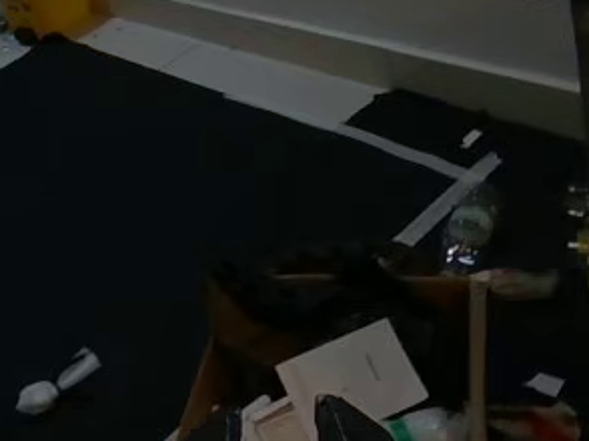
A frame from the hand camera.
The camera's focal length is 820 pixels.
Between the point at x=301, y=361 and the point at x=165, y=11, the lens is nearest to the point at x=301, y=361.
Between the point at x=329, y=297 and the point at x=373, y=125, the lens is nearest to the point at x=329, y=297.
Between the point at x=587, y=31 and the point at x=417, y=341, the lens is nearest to the point at x=587, y=31.
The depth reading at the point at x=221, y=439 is 0.09 m.
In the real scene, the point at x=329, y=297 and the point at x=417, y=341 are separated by 0.09 m, point to point.
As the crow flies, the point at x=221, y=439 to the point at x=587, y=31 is 0.32 m.
